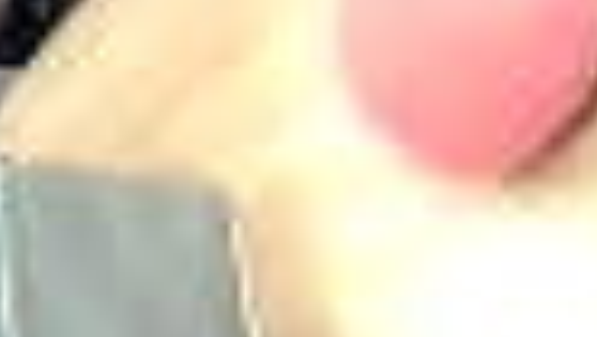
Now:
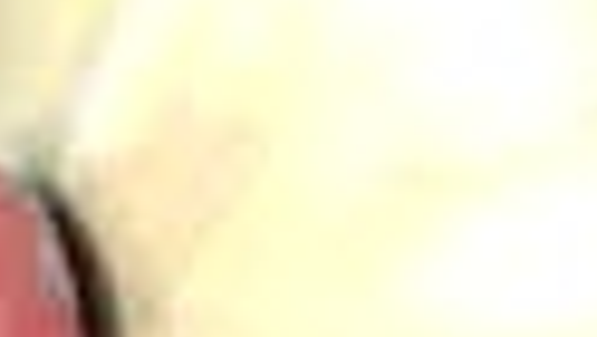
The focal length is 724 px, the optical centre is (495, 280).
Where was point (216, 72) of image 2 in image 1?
out of view
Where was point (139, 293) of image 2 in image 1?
out of view
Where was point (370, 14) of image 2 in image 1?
out of view
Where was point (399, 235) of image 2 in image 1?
out of view
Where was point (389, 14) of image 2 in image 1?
out of view
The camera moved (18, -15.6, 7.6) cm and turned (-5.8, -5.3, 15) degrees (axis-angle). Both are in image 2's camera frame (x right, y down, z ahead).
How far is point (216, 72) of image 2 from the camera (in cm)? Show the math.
In image 1: out of view, so can't triangulate
Estimated depth ≈ 16.0 cm
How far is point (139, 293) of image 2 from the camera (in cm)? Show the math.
In image 1: out of view, so can't triangulate
Estimated depth ≈ 20.7 cm
